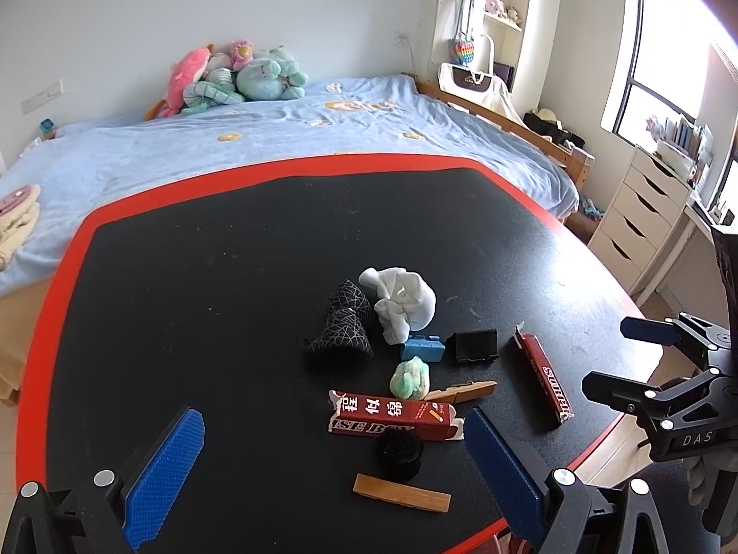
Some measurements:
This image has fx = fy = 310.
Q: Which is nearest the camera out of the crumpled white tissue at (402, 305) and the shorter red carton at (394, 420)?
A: The shorter red carton is closer.
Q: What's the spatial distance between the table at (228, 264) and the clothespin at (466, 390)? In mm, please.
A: roughly 233 millimetres
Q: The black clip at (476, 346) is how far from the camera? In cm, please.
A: About 22.6 centimetres from the camera.
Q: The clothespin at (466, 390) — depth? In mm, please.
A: Estimated at 199 millimetres.
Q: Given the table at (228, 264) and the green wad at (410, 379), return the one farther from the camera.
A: I think the table.
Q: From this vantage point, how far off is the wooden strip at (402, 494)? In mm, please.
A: 163 millimetres, roughly.
